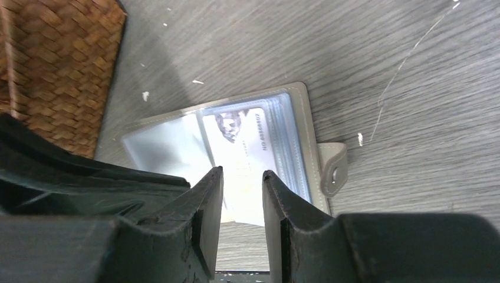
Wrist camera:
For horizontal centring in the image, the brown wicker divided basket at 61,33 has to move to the right.
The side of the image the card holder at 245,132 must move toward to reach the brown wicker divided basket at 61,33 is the left.
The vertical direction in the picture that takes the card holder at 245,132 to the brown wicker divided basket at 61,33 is up.
